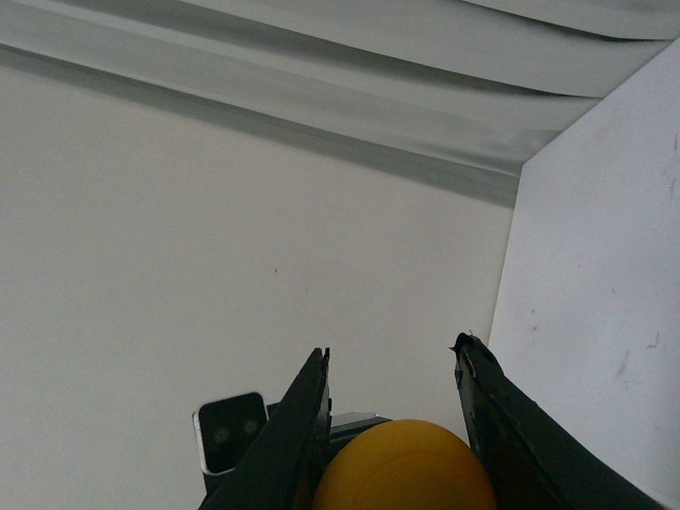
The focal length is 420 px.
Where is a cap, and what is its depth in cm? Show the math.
Pixel: (404, 468)
Edges: (329, 464), (480, 464)
Size in the image = 480 - 329 = 151 px
Real size ≈ 2.8 cm
Depth = focal length × real size / size in the image = 420 × 2.8 / 151 = 7.8 cm
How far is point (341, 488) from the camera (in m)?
0.07
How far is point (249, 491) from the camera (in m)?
0.06
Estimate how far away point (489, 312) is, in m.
0.80
